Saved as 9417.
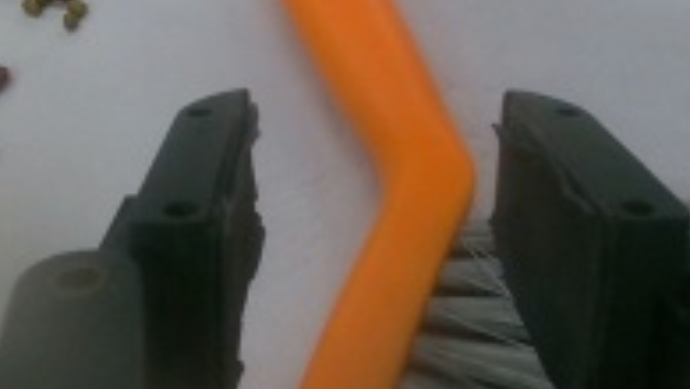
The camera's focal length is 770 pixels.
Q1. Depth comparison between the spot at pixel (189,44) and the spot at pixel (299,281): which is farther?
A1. The farther one is the spot at pixel (189,44).

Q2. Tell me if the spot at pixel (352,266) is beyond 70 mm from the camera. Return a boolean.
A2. True

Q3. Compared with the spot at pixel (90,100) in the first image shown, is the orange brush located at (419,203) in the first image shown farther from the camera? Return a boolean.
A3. False

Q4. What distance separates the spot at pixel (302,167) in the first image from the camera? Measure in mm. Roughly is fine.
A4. Its depth is about 175 mm.

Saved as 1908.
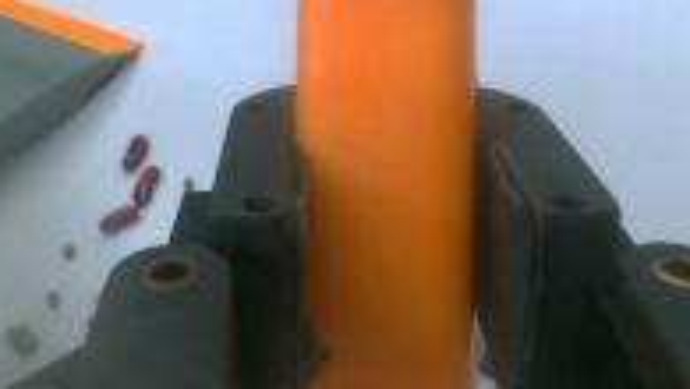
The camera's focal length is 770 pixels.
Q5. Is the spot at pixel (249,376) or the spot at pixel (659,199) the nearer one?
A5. The spot at pixel (249,376) is closer.

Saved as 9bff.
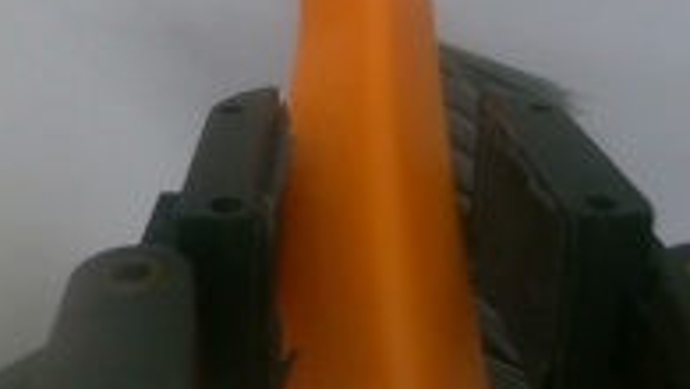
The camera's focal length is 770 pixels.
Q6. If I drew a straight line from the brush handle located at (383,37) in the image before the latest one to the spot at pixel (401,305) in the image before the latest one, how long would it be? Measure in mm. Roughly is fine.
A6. Looks like 31 mm.

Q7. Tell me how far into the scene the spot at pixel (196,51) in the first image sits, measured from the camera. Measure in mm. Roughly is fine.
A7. It's about 191 mm away.

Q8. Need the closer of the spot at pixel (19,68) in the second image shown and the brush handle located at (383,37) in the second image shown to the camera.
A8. The brush handle located at (383,37) in the second image shown is the nearer one.

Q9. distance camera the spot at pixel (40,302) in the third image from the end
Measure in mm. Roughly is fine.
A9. The depth is 69 mm.

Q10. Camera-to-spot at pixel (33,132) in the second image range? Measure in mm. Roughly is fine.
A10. It's 328 mm away.

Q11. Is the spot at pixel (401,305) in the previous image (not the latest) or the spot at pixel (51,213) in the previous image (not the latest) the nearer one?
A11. The spot at pixel (401,305) in the previous image (not the latest), by the look of it.

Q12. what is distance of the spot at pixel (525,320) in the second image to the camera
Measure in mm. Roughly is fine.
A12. That's 80 mm.

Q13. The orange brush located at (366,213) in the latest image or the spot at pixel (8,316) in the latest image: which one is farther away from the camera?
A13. Probably the spot at pixel (8,316) in the latest image.

